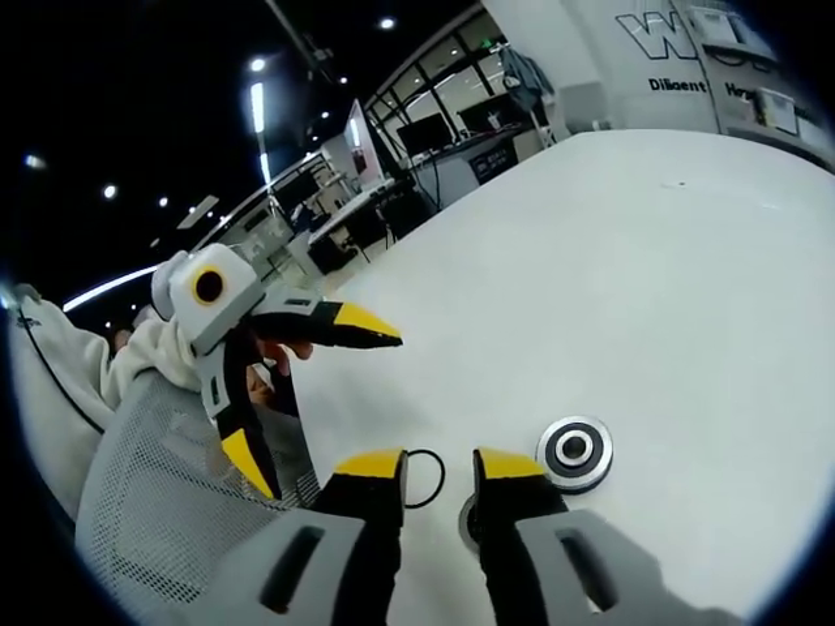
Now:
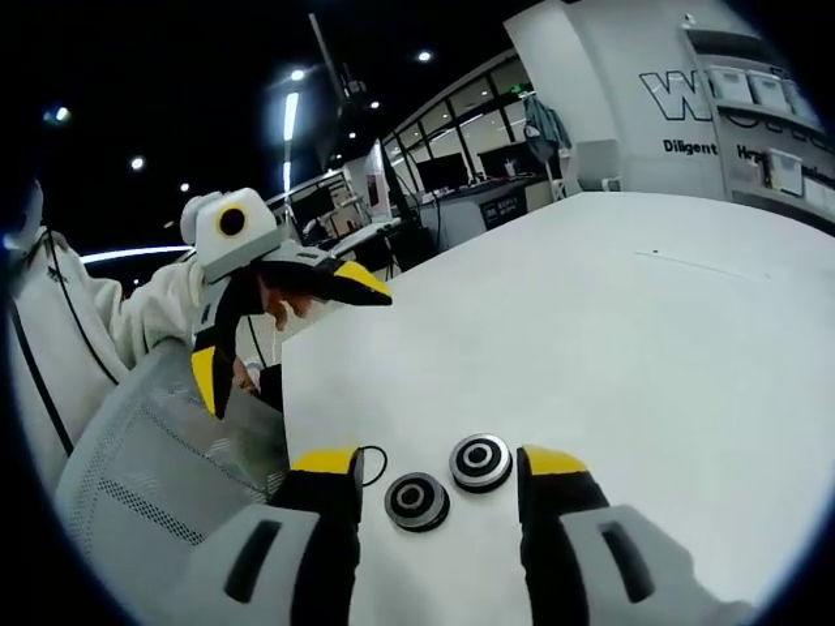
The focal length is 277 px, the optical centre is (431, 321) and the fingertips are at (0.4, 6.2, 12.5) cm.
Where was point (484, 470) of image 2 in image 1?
[585, 467]
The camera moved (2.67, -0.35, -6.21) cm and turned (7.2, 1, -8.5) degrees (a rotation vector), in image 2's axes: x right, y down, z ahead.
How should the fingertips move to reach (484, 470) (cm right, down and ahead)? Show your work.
In image 1: (585, 467)
Lens distortion: too large to triangulate
Depth ≈ 16.0 cm
Right of the camera ≈ 3.5 cm
Down from the camera ≈ 9.7 cm
From the fingertips = (right, down, depth) - fingertips = (3.5, 9.7, 16.0) - (0.4, 6.2, 12.5) = (3.1, 3.5, 3.5) cm
Is that point where the fingertips would close? no
